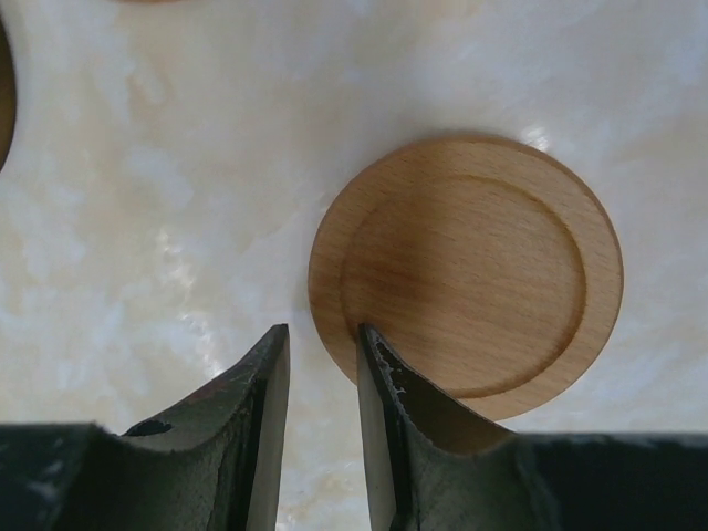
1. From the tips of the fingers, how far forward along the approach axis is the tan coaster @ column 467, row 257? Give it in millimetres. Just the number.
11
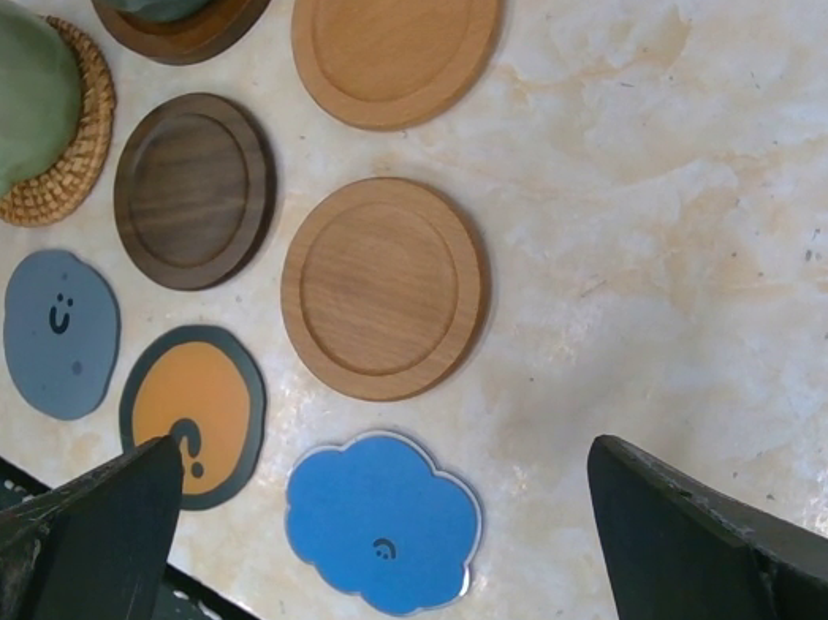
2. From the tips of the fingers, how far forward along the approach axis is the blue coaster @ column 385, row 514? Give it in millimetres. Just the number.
52
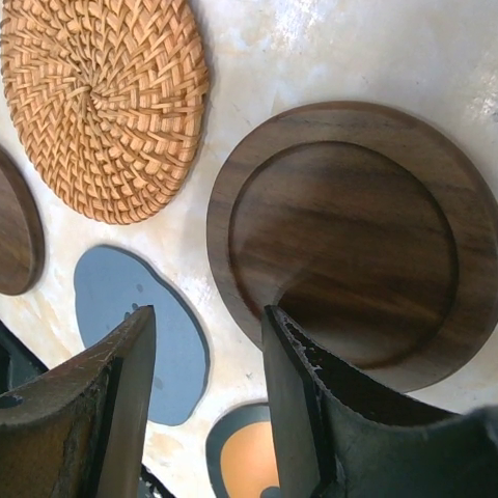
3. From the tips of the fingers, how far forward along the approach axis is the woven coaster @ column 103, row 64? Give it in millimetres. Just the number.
73
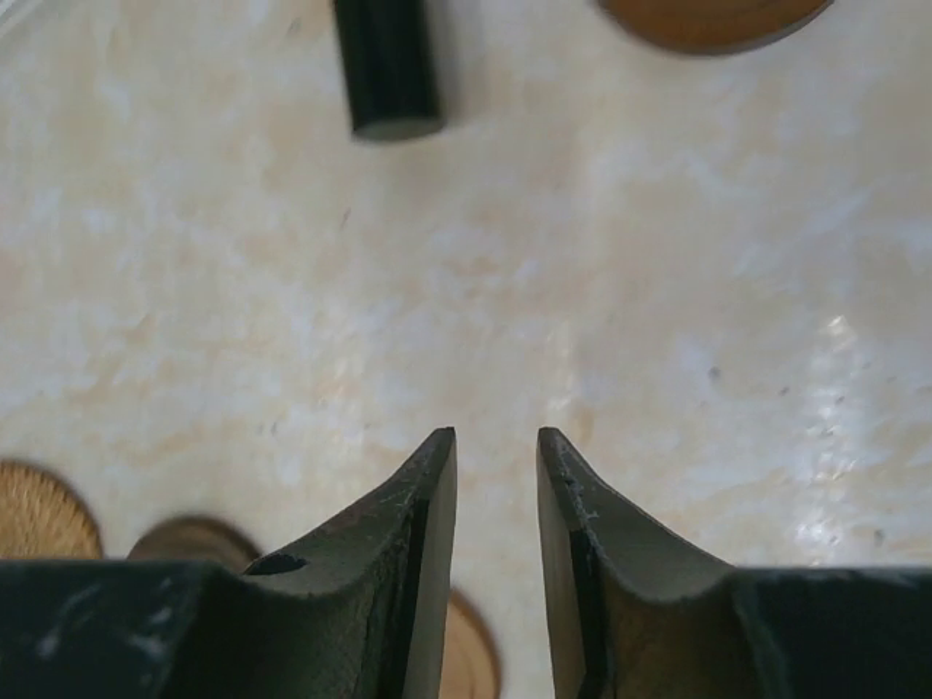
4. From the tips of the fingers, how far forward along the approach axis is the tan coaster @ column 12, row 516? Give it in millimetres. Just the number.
65
